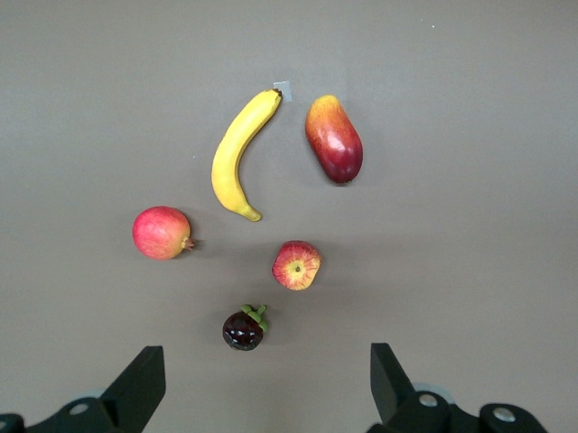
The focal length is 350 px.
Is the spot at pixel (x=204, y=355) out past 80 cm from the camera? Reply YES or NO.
NO
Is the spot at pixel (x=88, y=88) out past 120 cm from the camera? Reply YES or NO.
NO
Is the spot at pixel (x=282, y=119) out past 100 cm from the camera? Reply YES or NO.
NO
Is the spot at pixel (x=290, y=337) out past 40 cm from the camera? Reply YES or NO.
YES
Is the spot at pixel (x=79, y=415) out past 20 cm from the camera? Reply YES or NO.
NO
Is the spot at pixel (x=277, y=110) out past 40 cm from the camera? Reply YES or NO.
YES
